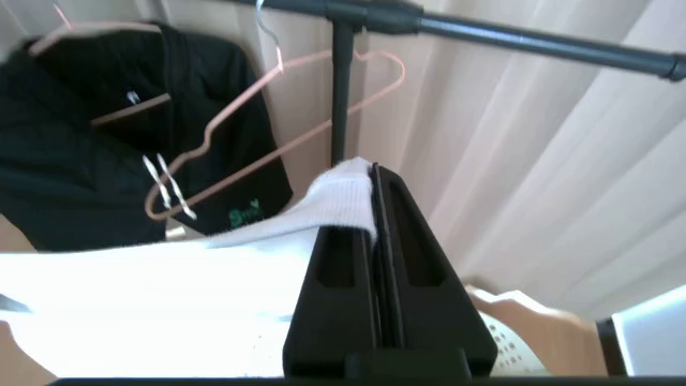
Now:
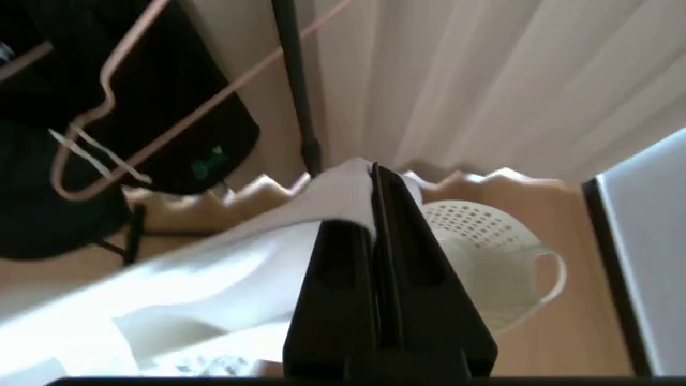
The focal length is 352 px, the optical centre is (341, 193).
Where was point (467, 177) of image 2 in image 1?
[479, 293]
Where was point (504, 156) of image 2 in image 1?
[517, 276]
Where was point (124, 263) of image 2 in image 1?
hidden
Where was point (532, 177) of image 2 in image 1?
[545, 305]
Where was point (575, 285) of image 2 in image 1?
out of view
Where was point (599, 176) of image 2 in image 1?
[613, 316]
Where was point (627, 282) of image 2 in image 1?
out of view
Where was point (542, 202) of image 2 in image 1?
[554, 333]
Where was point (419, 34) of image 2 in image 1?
[447, 147]
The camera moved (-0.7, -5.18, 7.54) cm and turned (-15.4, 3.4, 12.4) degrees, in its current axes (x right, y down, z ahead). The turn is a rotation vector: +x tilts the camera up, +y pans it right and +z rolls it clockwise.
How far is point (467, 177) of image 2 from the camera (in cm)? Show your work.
Match in image 1: (479, 293)
Lens distortion: small
With the camera's turn undone = (479, 293) rotated by (15.4, -3.4, -12.4) degrees = (459, 168)
Shift in y = 168 - 177 = -9 px, too small to triangulate
Depth by eye ≈ 136.5 cm
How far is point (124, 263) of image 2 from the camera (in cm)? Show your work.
Match in image 1: hidden, so can't triangulate
Depth by eye ≈ 128.4 cm
